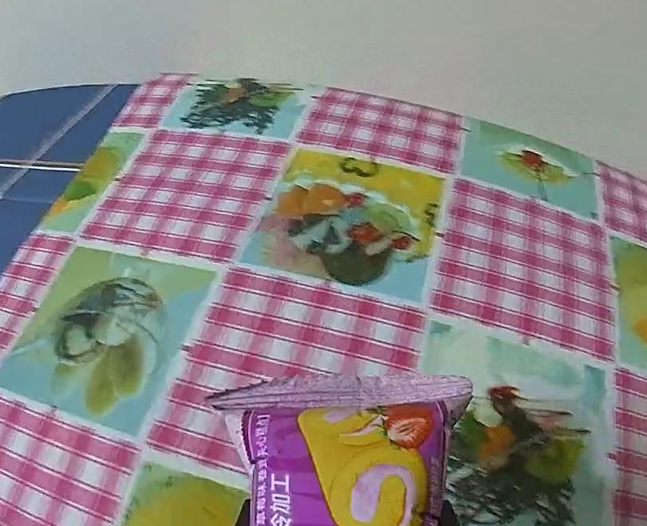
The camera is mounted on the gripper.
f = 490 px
Depth reading at the surface at (36, 446)?
Answer:
Approx. 21.9 cm.
Depth reading at the tabletop at (217, 254)?
Answer:
Approx. 30.7 cm.
Depth reading at the surface at (345, 62)?
Answer:
Approx. 41.1 cm.
Depth reading at the surface at (132, 432)?
Answer:
Approx. 22.7 cm.
Depth reading at the surface at (148, 282)?
Answer:
Approx. 29.5 cm.
Depth reading at the surface at (310, 334)?
Answer:
Approx. 27.0 cm.
